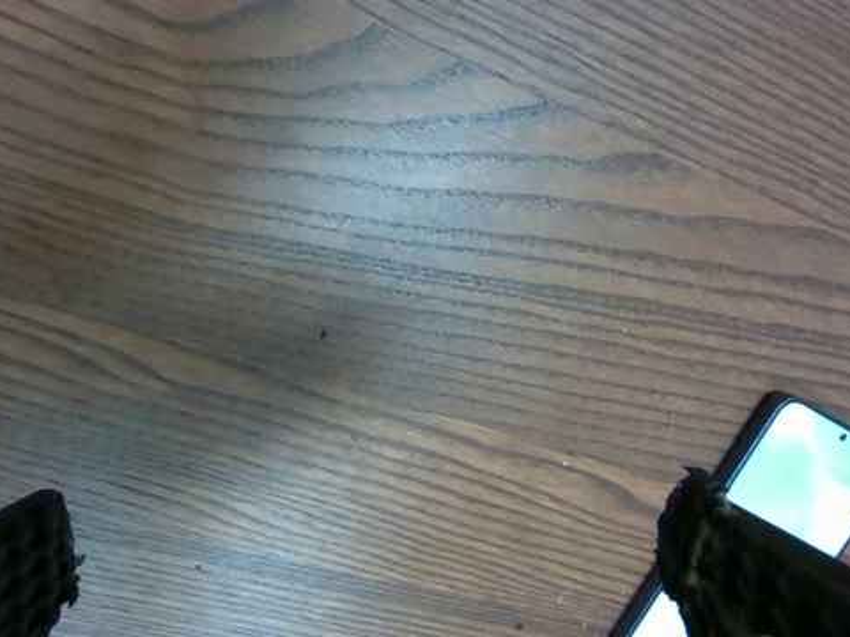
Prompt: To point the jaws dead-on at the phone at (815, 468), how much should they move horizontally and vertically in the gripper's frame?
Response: Right: 19.8cm, down: 9.2cm.

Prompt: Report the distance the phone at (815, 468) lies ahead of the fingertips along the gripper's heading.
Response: 12.1cm.

